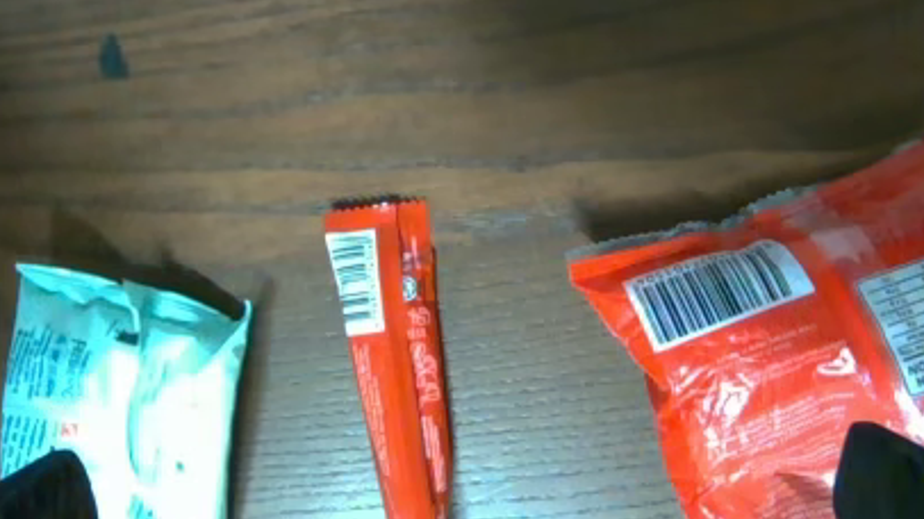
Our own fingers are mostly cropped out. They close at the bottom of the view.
(1) How far would my fingertips travel in a straight line to get to the red packet at column 378, row 233?
Solution: ~14.6 centimetres
(2) Please say if the pale green packet at column 126, row 353 is on the left or right of the tool.
Solution: Left
(3) what depth is the pale green packet at column 126, row 353 at
Solution: ~22.8 centimetres
